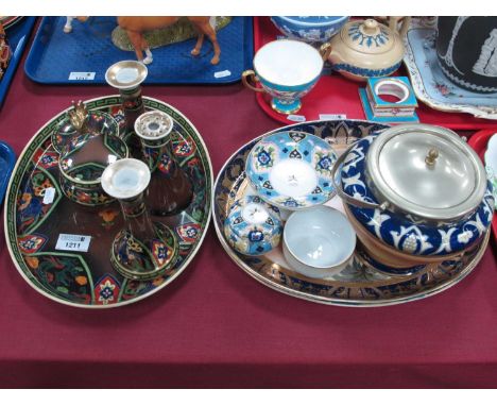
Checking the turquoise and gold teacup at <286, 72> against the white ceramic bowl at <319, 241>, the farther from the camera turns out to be the turquoise and gold teacup.
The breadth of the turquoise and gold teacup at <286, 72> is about 0.132 m.
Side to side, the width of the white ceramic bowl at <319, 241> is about 0.093 m.
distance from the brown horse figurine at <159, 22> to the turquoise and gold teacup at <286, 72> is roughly 0.205 m
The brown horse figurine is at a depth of 0.945 m.
